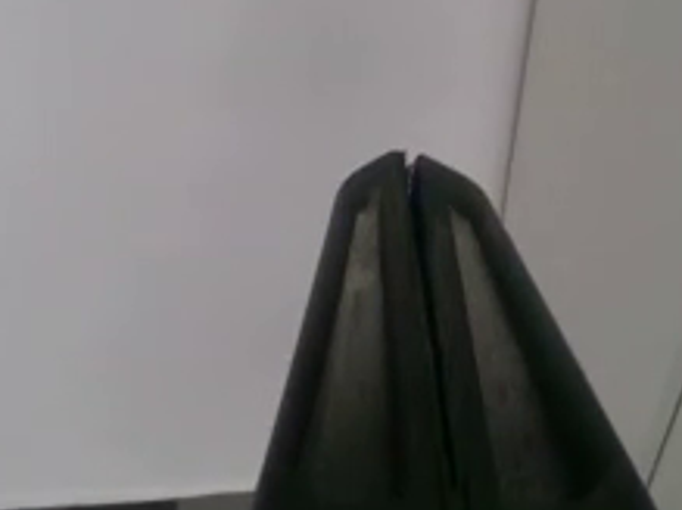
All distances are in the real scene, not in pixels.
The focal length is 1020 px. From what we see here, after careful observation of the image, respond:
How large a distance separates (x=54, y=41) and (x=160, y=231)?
0.168 m

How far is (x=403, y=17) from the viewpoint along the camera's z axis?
62.4cm

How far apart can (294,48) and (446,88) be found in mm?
105

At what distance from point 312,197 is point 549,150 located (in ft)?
0.593

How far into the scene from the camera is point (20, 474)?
926 mm

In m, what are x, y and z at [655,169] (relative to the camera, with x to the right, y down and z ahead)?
(0.139, -0.038, 0.453)

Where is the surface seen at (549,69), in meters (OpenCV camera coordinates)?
(0.121, -0.109, 0.595)

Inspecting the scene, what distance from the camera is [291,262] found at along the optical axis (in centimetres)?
76.0

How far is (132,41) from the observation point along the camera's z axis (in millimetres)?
620

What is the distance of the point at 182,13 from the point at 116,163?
125mm

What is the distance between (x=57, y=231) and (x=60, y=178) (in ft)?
0.164

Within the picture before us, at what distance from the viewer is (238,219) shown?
72.7 cm

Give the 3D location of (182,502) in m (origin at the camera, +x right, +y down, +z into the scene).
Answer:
(-0.152, 0.235, 0.970)

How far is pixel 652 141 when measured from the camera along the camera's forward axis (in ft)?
1.493

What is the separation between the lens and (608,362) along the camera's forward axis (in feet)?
1.738

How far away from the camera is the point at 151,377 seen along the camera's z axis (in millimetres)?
846

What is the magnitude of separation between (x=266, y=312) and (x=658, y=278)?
15.53 inches

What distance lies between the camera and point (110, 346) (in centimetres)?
81.3
